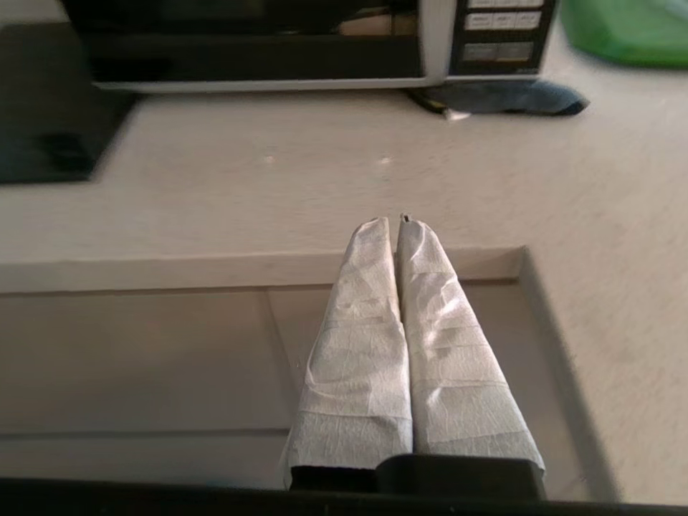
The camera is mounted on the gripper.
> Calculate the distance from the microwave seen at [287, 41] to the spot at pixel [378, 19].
Somewhere around 9.3 cm.
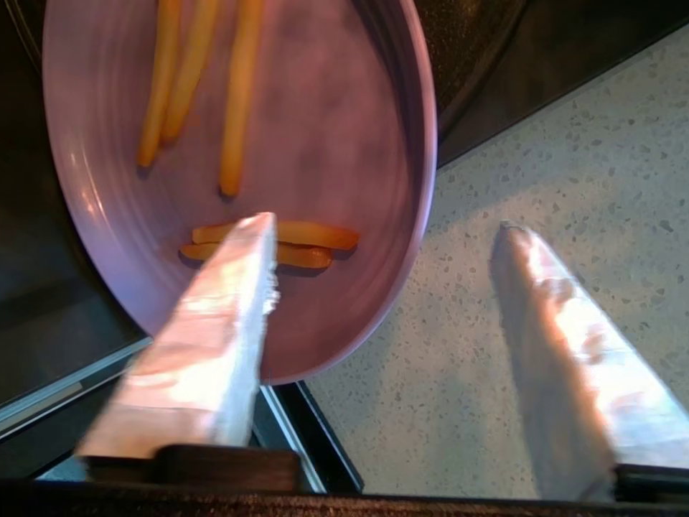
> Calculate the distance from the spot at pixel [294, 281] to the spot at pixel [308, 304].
Somewhere around 1.2 cm.
